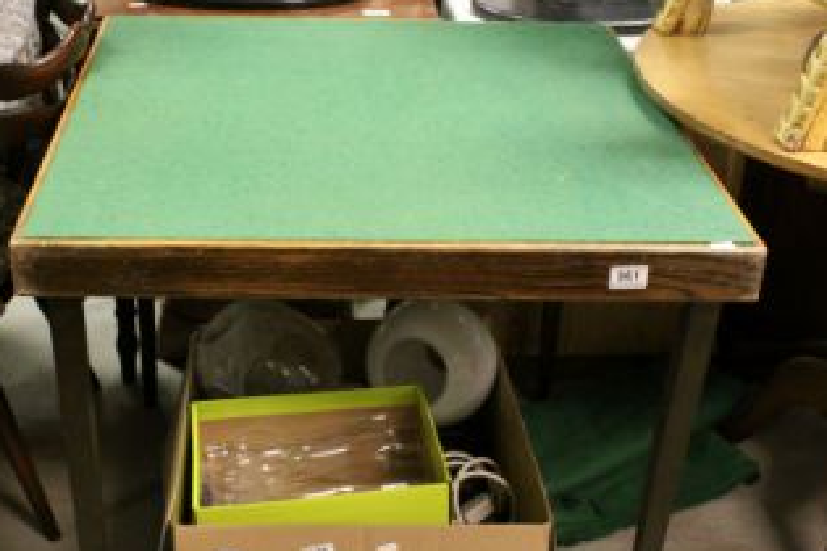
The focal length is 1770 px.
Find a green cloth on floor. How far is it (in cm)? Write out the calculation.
Pixel: (620, 447)
Opposite edges: (539, 460), (739, 400)
Span in pixels = √((739 − 539)² + (460 − 400)²) = 209 px
Actual span ≈ 27.5 cm
Distance from the camera = focal length × actual span ÷ span in pixels = 1770 × 27.5 ÷ 209 = 232.9 cm
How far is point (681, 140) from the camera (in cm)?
174.0
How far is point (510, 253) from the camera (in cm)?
155.1
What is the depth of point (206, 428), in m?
1.936
